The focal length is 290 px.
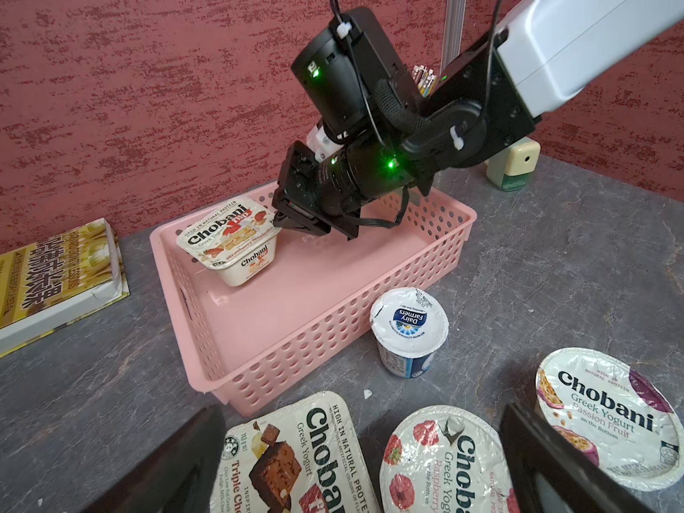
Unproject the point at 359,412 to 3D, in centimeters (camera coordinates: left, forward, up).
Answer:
(-1.8, 28.2, -14.3)

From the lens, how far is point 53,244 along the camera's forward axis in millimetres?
474

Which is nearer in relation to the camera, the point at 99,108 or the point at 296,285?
the point at 296,285

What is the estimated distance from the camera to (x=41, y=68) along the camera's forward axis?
40.5 cm

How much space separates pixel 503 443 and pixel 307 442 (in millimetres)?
179

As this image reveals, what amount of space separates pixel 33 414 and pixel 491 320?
1.657ft

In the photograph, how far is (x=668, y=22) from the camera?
0.12 meters

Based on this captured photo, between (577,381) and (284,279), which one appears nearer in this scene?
(577,381)

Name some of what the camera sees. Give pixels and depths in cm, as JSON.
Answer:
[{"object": "yellow book", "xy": [30, 284], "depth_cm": 41.6}, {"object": "round passion fruit cup", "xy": [608, 417], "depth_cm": 20.3}, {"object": "rectangular chocolate cup", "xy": [293, 461], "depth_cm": 22.4}, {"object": "round raspberry cup", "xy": [439, 461], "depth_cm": 20.4}, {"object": "rectangular strawberry Chobani yogurt", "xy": [231, 240], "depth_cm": 38.4}, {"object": "small blue-lidded cup", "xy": [408, 324], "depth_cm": 27.6}]

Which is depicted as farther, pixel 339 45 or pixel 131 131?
pixel 131 131

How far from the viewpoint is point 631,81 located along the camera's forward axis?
1.567ft

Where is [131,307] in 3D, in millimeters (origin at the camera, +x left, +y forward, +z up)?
(284, 415, -65)

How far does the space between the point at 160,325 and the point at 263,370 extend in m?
0.20

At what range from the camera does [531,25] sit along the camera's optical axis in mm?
150

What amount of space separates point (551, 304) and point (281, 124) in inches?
22.22

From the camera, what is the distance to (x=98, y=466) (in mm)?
280

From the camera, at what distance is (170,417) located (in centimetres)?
30.3

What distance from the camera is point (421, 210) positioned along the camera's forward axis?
41.7 cm
